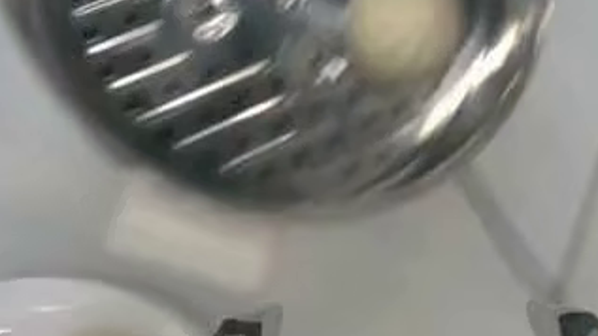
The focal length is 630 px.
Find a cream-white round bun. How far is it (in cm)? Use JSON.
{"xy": [404, 6], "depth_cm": 37.2}
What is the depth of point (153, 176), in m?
0.361
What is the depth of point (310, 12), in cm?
39.6
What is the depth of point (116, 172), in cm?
48.4
